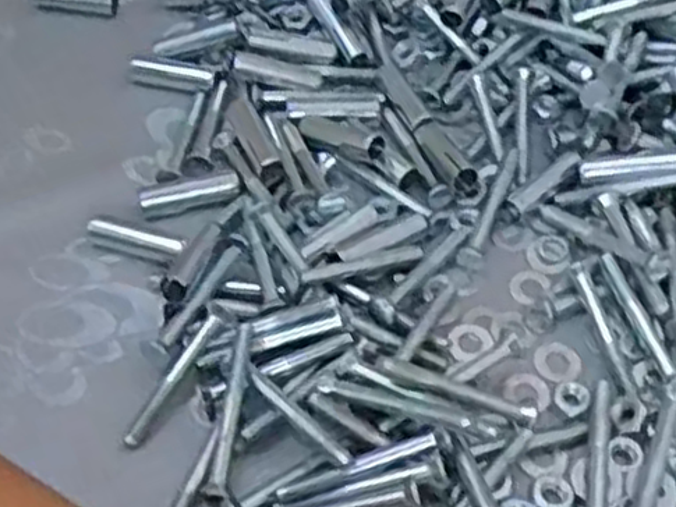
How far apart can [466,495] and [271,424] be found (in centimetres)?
6.6

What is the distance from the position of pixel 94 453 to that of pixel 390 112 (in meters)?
0.193

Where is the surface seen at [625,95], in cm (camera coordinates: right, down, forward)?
(11.7, -6.5, 41.2)

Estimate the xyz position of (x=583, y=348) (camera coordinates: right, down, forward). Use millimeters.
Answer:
(87, 34, 359)

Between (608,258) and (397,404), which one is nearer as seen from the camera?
(397,404)

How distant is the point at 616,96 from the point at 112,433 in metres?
0.239

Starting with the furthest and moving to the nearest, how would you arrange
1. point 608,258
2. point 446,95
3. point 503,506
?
1. point 446,95
2. point 608,258
3. point 503,506

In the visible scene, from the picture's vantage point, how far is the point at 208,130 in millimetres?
415

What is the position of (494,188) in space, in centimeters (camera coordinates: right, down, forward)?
(6.1, -2.6, 39.6)

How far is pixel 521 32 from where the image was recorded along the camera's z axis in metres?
0.445

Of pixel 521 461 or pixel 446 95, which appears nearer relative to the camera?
pixel 521 461

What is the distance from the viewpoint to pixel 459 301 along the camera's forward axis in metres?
0.368

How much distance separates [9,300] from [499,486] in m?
0.187

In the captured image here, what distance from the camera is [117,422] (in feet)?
1.082

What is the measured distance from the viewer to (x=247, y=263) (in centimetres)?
37.3

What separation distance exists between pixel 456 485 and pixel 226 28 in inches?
9.37

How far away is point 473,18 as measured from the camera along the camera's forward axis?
0.450m

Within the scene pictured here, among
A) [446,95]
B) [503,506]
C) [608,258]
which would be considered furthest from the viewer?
[446,95]

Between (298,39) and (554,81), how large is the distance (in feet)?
0.374

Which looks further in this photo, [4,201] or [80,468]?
[4,201]

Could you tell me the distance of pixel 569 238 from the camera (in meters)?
0.389

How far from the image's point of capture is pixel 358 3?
0.460 m

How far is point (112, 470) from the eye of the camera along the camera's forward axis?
32.3 cm
